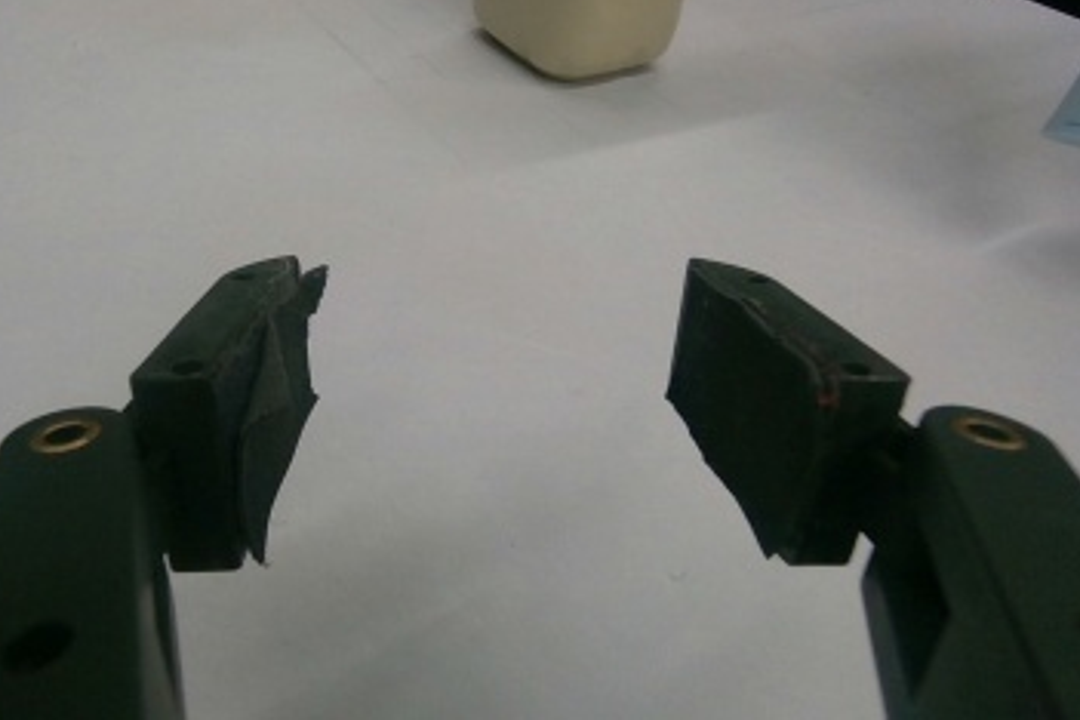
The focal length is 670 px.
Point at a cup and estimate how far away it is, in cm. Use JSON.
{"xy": [583, 20], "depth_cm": 28.5}
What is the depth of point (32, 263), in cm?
19.3
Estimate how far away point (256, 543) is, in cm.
8.7
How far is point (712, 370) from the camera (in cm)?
9.7
